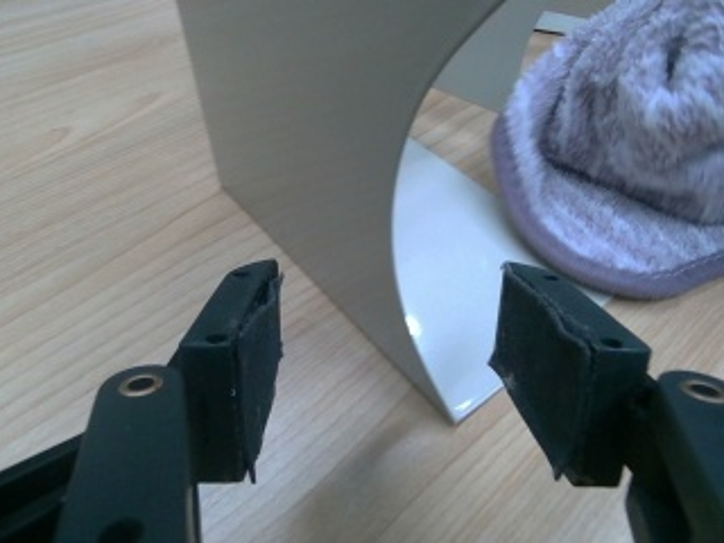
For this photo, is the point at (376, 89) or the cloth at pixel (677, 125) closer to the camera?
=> point at (376, 89)
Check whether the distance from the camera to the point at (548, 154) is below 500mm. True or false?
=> True
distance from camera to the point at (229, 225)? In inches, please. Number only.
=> 7.5
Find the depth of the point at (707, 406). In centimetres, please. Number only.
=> 6.3
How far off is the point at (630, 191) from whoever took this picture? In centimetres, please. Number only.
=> 19.9
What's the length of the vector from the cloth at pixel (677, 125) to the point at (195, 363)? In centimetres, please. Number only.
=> 18.6
